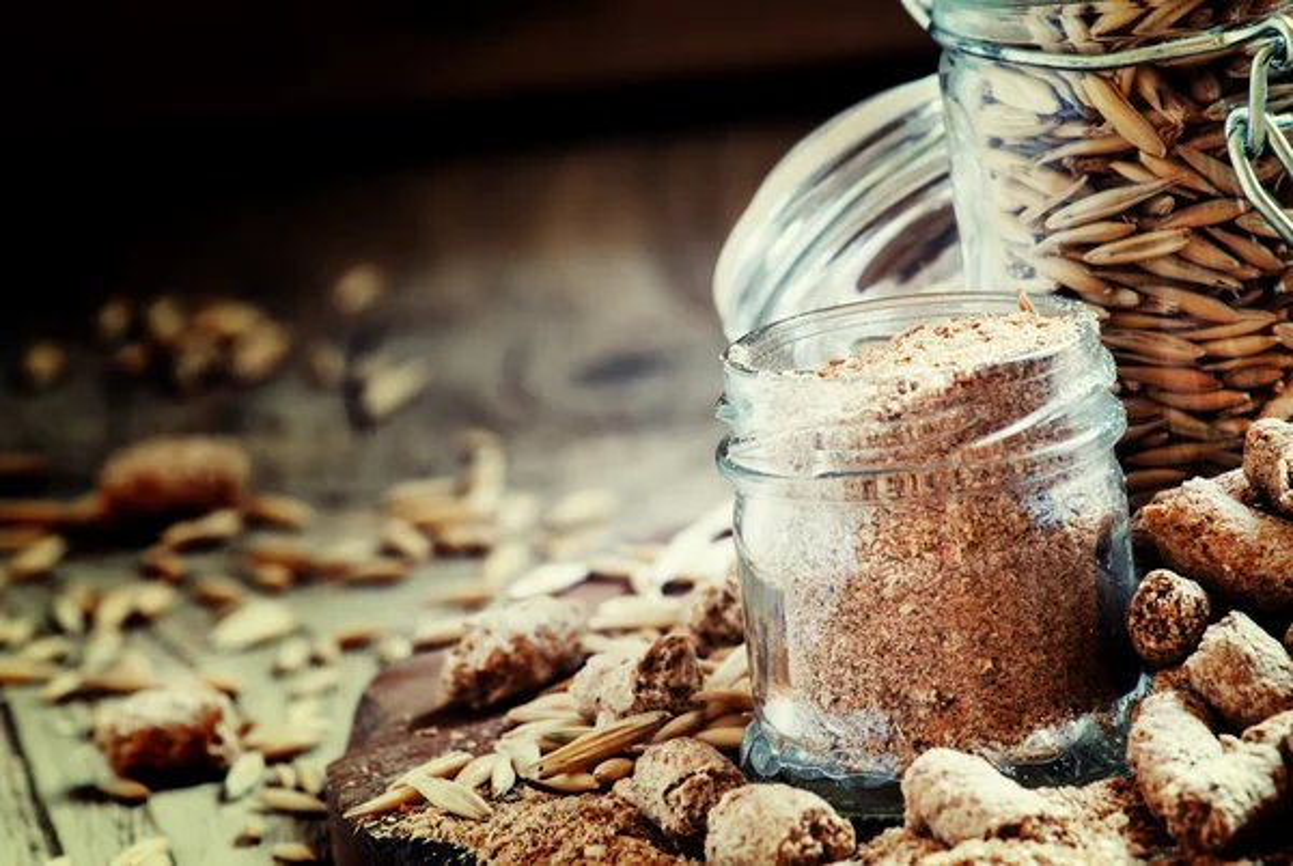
> I'm about to grab the glass jar at 929,552. How wide is it? In inches, please. Just the number.
1.9
> how long the glass jar rim at 949,462 is? In inches, please. Just the number.
1.9
> Could you estimate how far the glass jar rim at 949,462 is from the camera? In inches, please. Just the number.
14.4
